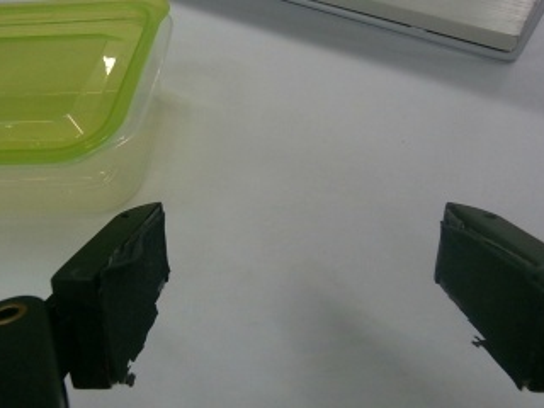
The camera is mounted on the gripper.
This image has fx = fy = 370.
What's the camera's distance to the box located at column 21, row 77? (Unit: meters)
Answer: 0.198 metres
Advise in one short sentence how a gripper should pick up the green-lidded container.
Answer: Grip its sides gently so that the plastic doesn't bend and the lid doesn't pop off.
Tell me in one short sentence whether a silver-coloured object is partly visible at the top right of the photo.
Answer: Yes, part of a silver-coloured object is visible at the top right.
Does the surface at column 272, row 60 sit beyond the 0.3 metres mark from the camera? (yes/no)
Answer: No
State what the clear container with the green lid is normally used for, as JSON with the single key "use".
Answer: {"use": "storing food"}
